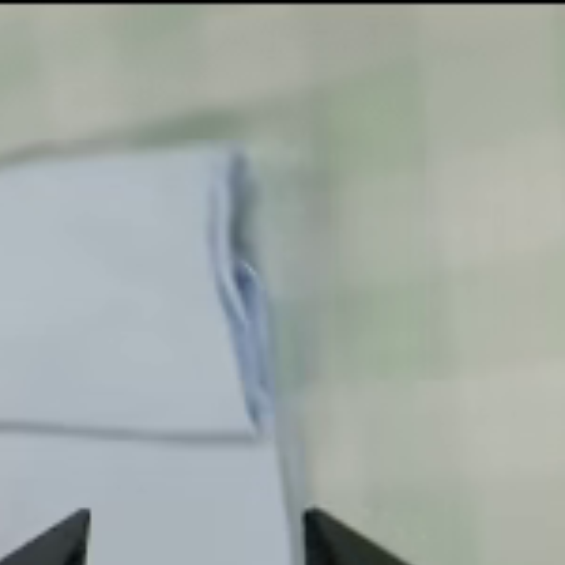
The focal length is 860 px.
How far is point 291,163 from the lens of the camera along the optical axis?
31.5 centimetres

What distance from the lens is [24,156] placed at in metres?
0.37

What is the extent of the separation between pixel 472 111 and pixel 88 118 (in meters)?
0.15

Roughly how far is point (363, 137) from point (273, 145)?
34mm

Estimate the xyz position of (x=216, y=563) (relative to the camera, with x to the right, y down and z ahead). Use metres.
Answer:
(-0.027, 0.117, 0.351)

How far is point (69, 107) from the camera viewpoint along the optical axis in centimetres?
35.6

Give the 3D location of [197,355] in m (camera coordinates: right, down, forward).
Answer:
(-0.034, 0.029, 0.344)

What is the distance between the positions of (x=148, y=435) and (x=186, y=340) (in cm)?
4.7

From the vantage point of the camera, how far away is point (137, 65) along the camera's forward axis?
1.116ft

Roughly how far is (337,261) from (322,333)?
0.03 m

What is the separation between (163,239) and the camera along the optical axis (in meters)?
0.34

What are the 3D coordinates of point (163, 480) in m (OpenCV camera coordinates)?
(-0.050, 0.084, 0.359)

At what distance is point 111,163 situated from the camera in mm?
350

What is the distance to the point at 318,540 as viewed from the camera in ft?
0.58

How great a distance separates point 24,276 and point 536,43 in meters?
0.23

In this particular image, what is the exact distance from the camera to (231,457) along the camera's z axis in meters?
0.34

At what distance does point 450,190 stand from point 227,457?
0.14 m

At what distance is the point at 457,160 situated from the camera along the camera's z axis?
0.29m
